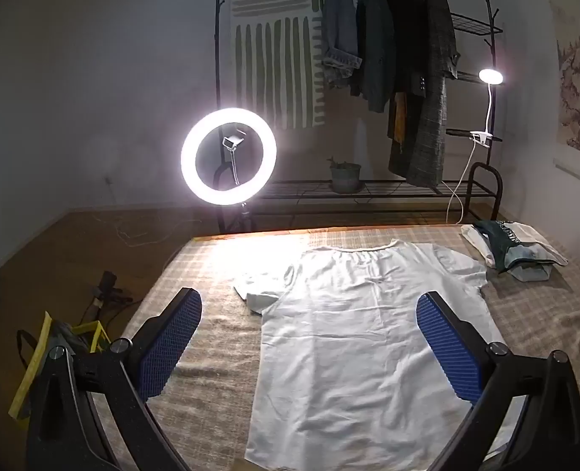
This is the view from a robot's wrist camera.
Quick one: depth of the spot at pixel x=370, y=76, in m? 0.78 meters.
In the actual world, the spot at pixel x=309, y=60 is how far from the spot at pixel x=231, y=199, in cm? 74 centimeters.
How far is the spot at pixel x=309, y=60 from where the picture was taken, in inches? 37 inches.
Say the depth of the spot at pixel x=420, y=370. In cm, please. 30 centimeters.
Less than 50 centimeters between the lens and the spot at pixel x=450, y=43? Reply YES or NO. NO.
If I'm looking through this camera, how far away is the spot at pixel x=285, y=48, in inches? 36 inches.
